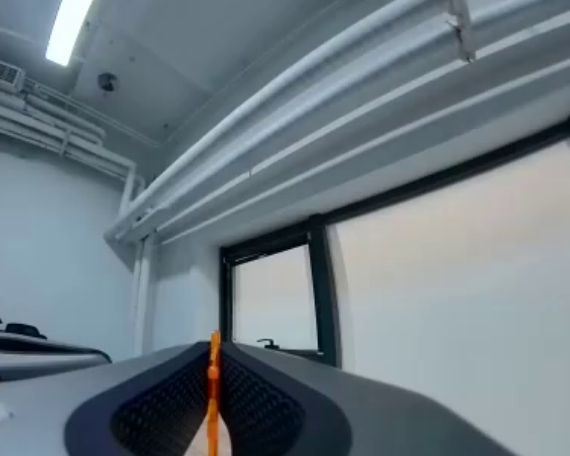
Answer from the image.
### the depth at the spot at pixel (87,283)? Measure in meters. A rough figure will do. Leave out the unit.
1.65

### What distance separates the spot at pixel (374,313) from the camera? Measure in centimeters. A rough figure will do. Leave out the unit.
123

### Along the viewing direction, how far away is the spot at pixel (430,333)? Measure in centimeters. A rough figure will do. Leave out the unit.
104

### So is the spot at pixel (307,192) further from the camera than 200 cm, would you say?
No.

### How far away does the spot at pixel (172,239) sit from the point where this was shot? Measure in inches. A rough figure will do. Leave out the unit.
80

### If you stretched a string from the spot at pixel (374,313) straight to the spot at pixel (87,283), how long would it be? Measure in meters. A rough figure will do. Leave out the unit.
2.42

